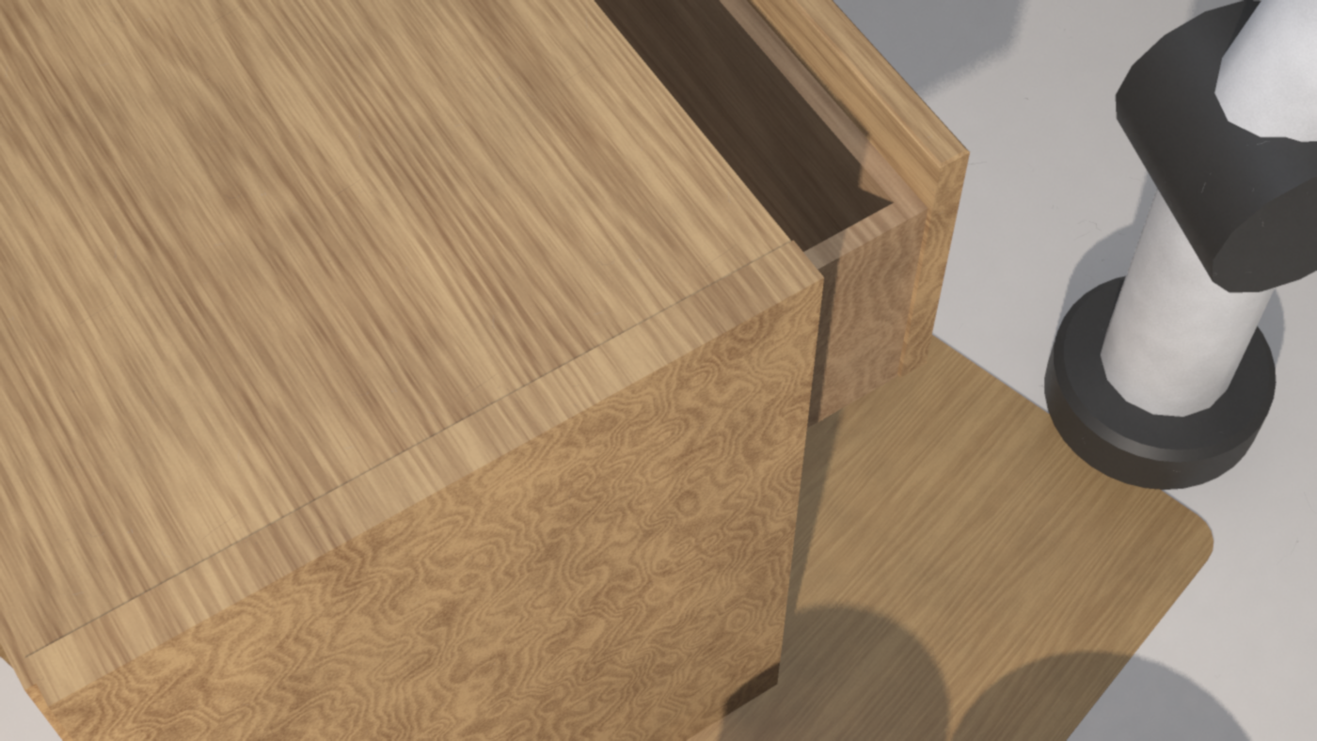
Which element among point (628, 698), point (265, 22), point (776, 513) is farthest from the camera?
point (628, 698)

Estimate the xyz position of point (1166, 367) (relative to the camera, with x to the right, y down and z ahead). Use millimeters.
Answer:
(220, -1, 856)

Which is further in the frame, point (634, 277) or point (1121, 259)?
point (1121, 259)

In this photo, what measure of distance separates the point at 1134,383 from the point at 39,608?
515mm

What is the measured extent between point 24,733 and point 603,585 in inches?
12.85

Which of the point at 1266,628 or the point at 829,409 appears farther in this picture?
the point at 1266,628

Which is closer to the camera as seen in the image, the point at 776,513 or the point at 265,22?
the point at 265,22

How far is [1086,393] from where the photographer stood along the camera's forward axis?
2.935 ft

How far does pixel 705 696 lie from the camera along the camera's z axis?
818 mm

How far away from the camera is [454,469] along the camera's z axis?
55.4cm

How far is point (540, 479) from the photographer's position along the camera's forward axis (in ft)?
1.906

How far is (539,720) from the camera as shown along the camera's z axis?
731 millimetres

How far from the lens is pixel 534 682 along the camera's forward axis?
0.699 m

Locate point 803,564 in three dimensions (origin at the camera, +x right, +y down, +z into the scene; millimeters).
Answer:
(65, 88, 890)

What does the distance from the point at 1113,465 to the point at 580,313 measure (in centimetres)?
39.6

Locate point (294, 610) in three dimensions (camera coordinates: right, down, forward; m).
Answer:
(-0.102, 0.068, 0.556)

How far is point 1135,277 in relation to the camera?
2.751 ft

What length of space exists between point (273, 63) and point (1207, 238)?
0.350 meters

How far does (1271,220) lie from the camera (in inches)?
28.71

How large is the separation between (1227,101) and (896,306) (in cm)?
15.4

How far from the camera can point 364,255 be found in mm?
592

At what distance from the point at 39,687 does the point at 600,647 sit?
0.237 meters

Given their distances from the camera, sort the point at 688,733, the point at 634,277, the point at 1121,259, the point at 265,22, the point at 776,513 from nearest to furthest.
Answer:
the point at 634,277
the point at 265,22
the point at 776,513
the point at 688,733
the point at 1121,259
